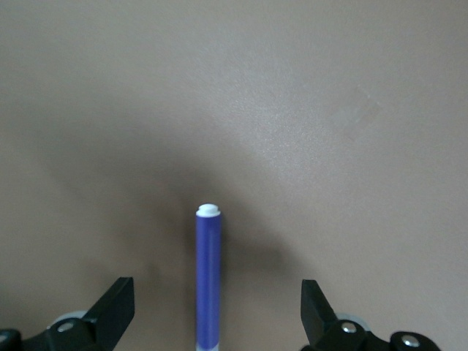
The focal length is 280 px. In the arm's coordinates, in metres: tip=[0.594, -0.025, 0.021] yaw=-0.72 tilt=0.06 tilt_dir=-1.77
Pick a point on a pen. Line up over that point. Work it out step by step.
Pen: pixel (208, 281)
Going straight down, the gripper lands at: (219, 277)
Gap right in the picture ≈ -0.006 m
Gap up in the picture ≈ -0.001 m
Picture right, in the arm's axes = (cos(yaw), sin(yaw)) = (cos(-0.72), sin(-0.72)) = (0.752, -0.659)
Picture up, in the arm's axes = (-sin(yaw), cos(yaw)) = (0.659, 0.752)
Move = gap right × picture right + gap up × picture up = -0.006 × (0.752, -0.659) + (-0.001) × (0.659, 0.752) = (-0.005, 0.003) m
New position = tip + move = (0.594, -0.025) + (-0.005, 0.003) = (0.589, -0.022) m
Distance to move = √((-0.005)² + 0.003²) = 0.006 m
Lined up before moving (within 0.02 m)? 0.006 < 0.02, so yes
